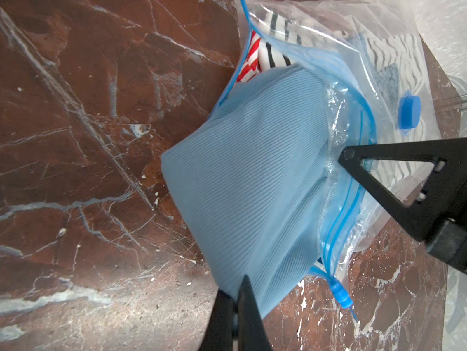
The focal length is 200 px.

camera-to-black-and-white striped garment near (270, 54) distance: 0.17 metres
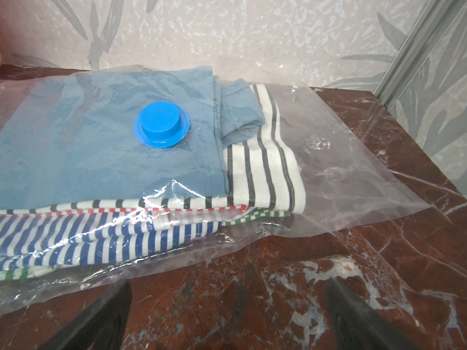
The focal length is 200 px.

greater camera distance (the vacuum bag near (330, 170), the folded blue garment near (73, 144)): the vacuum bag
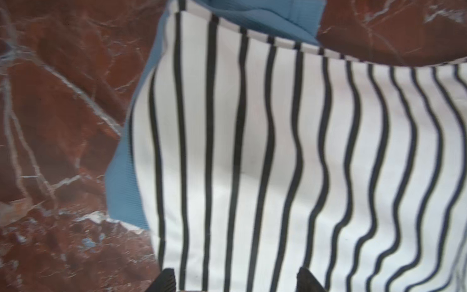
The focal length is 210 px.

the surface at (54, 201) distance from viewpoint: 0.17 metres
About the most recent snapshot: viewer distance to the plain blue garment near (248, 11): 0.15 metres
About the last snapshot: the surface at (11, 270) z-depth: 0.18 metres
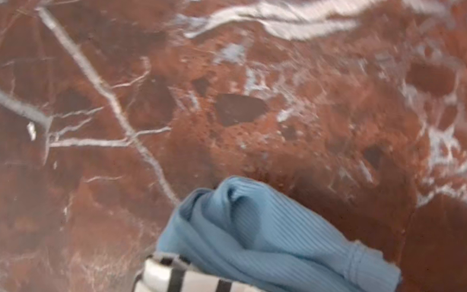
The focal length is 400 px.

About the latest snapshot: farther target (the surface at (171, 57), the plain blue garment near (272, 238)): the surface at (171, 57)
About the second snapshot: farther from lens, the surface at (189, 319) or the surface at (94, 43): the surface at (94, 43)
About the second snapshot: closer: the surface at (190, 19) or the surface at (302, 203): the surface at (302, 203)
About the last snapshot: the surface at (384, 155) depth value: 0.17 metres
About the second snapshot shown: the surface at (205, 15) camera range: 0.35 metres
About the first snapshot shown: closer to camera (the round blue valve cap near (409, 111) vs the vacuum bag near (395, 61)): the round blue valve cap
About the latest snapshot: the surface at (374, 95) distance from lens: 0.17 metres
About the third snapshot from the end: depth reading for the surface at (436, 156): 0.32 metres
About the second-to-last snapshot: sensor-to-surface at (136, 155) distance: 0.15 metres
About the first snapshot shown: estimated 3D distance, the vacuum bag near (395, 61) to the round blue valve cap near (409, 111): 0.10 metres
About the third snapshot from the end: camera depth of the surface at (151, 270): 0.16 metres
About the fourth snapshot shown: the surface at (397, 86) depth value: 0.16 metres
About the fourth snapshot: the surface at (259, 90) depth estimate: 0.19 metres
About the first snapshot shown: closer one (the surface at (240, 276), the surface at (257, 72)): the surface at (240, 276)
